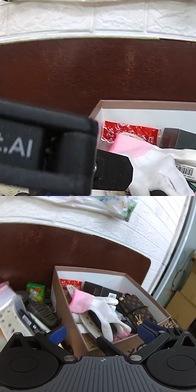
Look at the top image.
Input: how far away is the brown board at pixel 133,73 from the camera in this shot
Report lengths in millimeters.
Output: 384 mm
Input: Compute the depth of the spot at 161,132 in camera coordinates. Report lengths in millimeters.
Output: 378 mm
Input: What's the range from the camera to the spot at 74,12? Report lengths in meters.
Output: 0.413 m
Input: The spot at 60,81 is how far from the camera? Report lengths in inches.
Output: 16.5 in
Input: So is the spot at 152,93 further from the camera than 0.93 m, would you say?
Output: no
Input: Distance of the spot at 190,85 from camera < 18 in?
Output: yes
